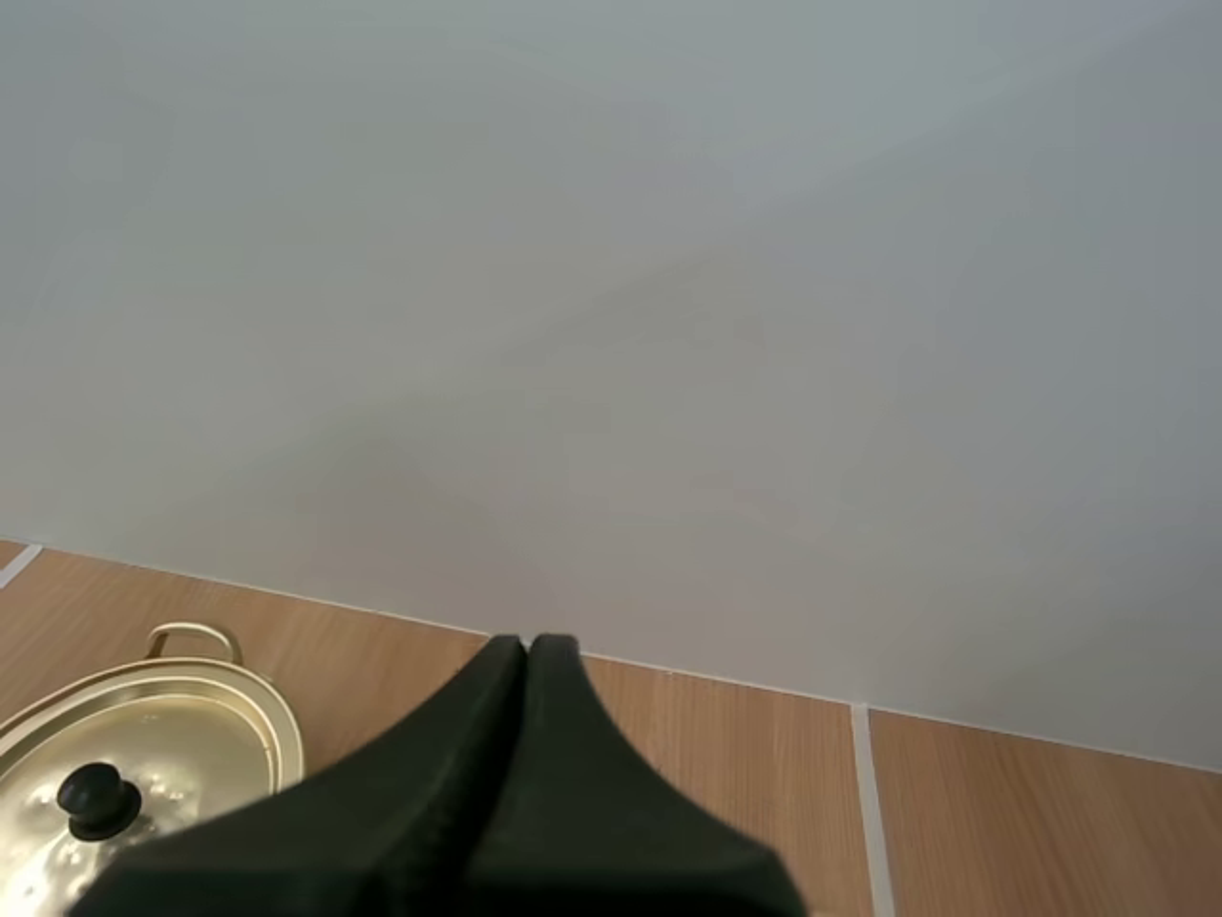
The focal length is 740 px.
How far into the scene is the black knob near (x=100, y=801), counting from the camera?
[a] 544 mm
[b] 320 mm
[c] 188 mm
[b] 320 mm
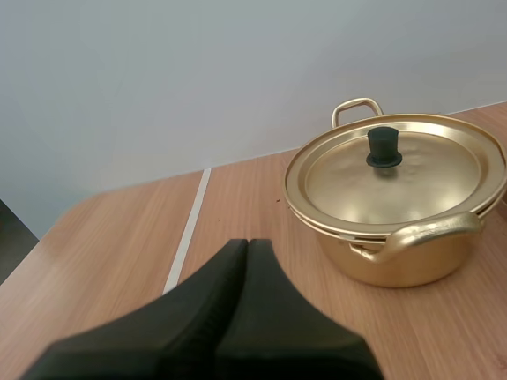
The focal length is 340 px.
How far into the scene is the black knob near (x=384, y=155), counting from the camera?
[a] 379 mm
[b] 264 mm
[b] 264 mm
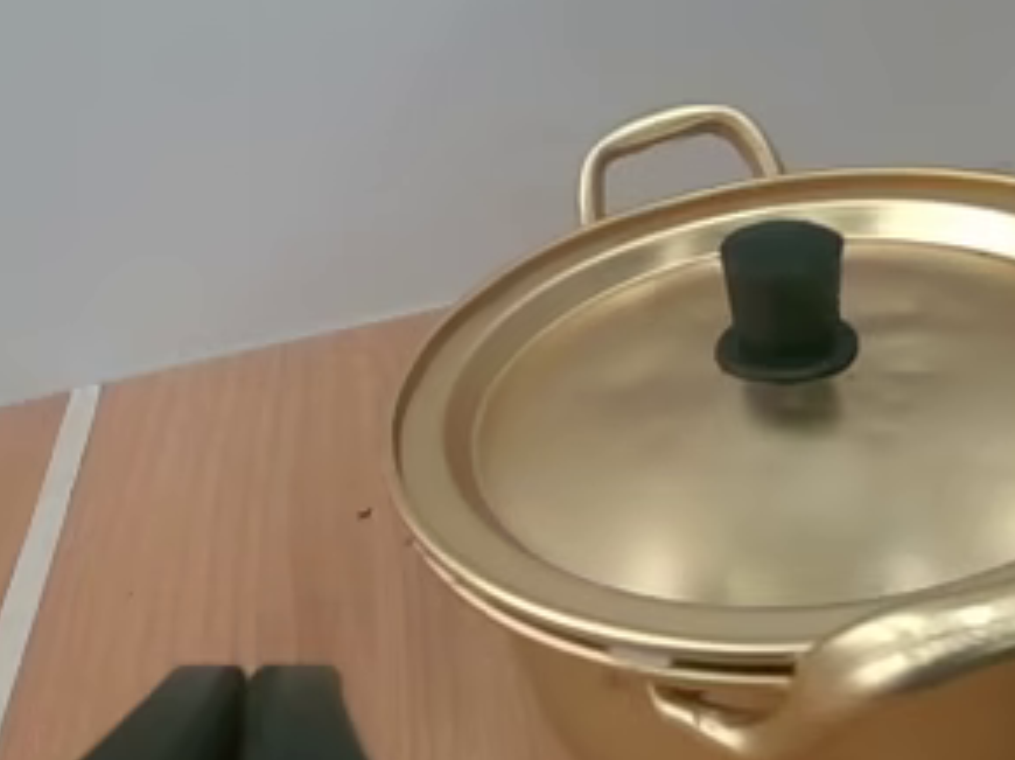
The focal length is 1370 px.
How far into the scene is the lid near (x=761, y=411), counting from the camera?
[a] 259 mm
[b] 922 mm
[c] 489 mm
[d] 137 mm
[a] 259 mm
